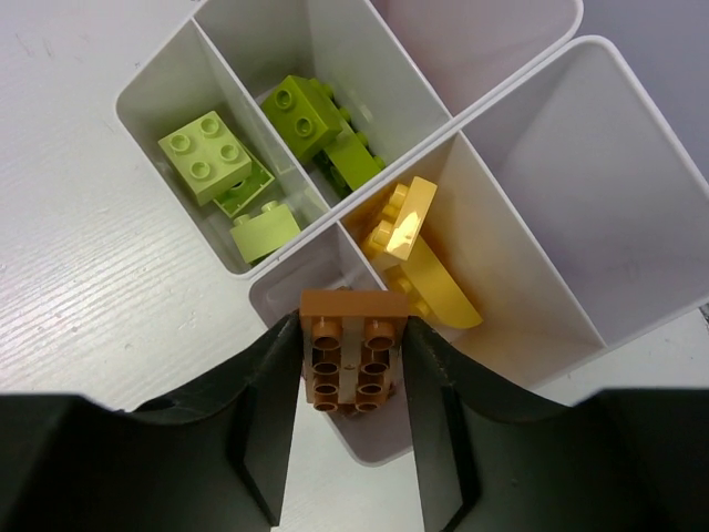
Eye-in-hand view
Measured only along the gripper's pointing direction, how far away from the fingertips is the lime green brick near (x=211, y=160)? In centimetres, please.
8.8
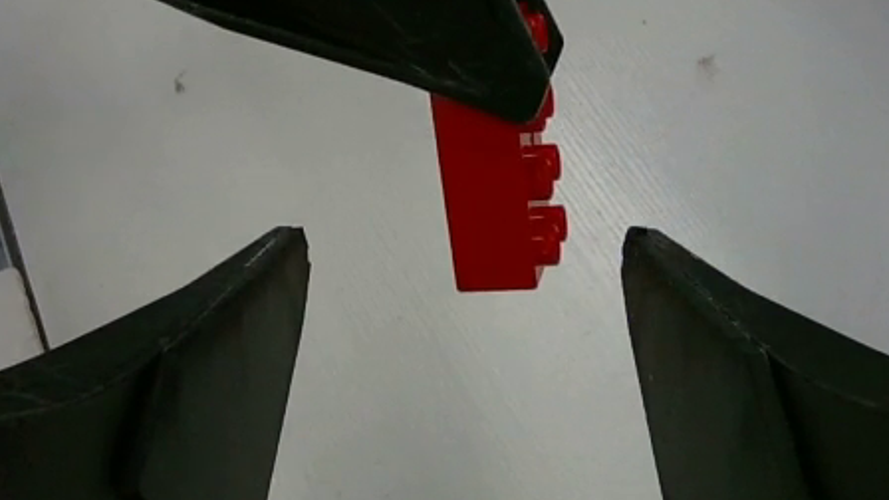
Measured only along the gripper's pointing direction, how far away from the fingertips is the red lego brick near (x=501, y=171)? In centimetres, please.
2.5
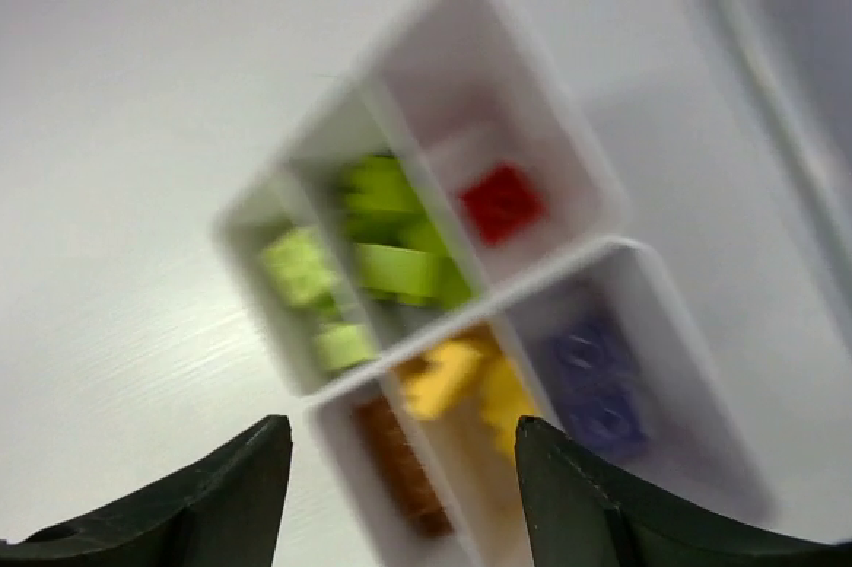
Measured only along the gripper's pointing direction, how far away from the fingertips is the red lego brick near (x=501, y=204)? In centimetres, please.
15.2
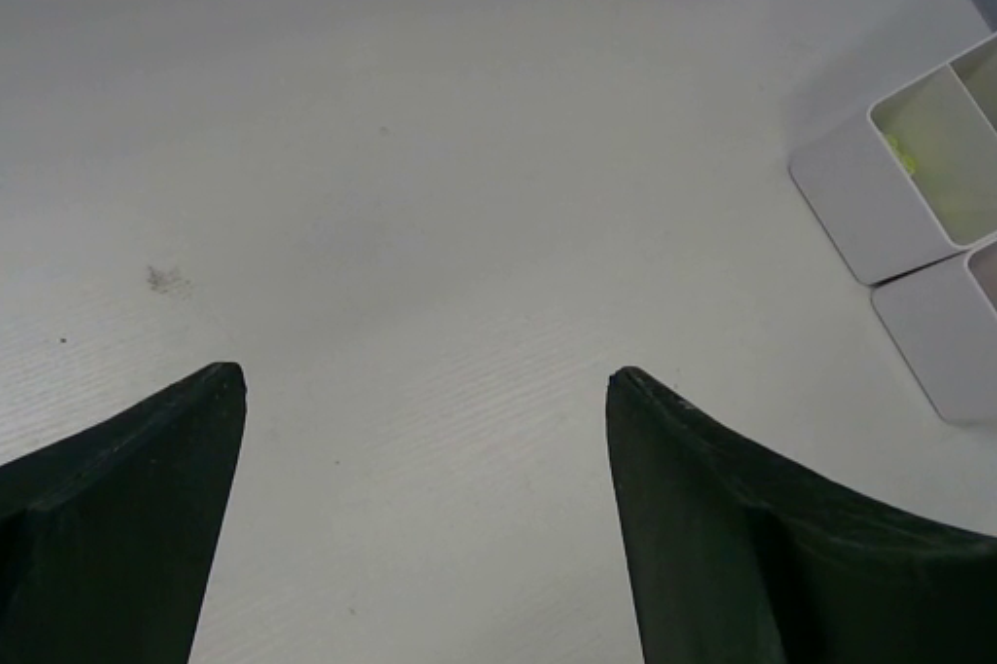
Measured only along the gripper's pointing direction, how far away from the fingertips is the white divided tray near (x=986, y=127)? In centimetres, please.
24.6
